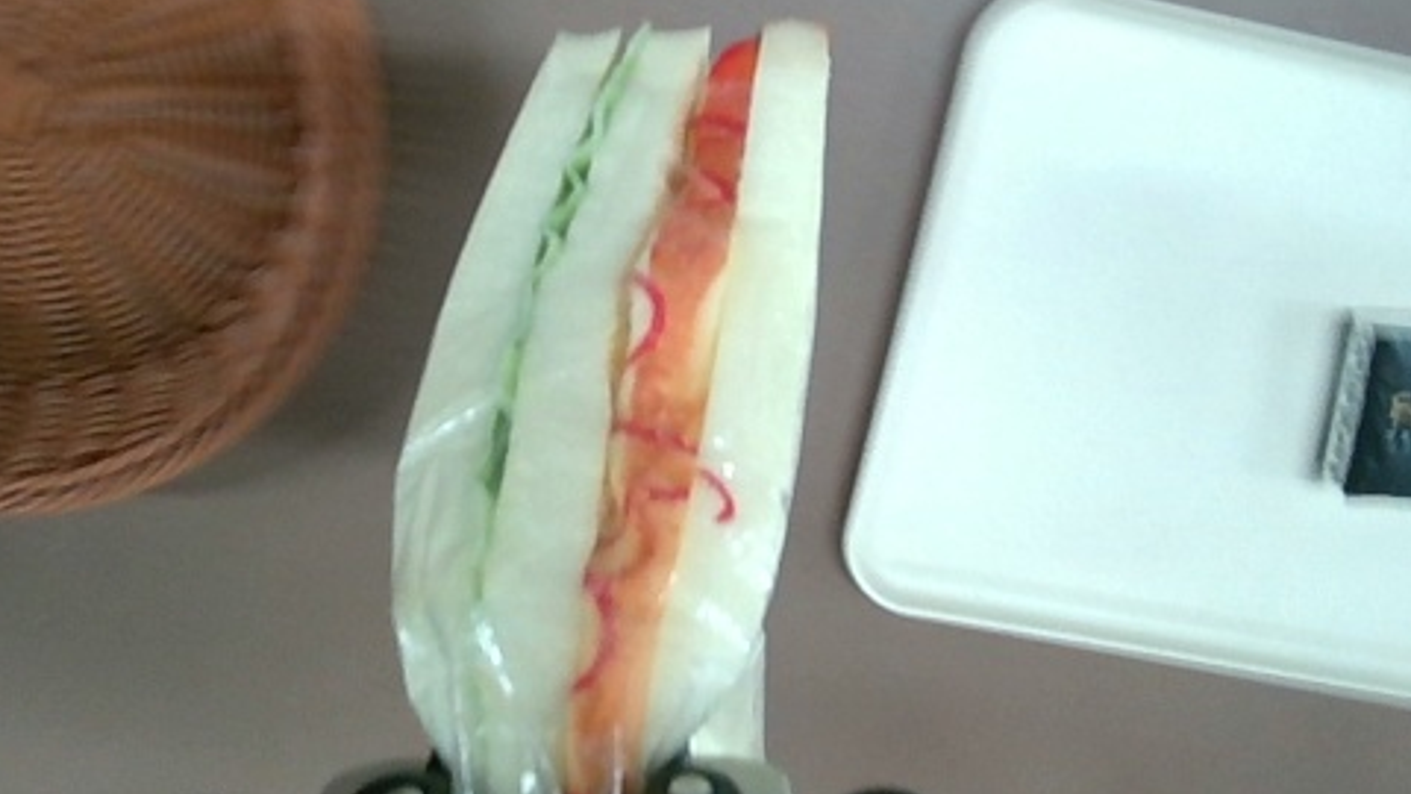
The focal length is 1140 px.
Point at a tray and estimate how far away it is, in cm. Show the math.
Position in the image: (1174, 189)
Endpoints: (1241, 676), (1357, 48)
Apparent span = √((1357 - 1241)² + (676 - 48)²) = 639 px
Actual span ≈ 27.5 cm
Distance = focal length · actual span / apparent span = 1140 · 27.5 / 639 = 49.1 cm
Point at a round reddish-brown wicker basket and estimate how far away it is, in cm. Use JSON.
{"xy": [83, 77], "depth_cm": 42.1}
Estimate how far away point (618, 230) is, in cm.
15.5
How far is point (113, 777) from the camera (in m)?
0.498
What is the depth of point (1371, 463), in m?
0.473
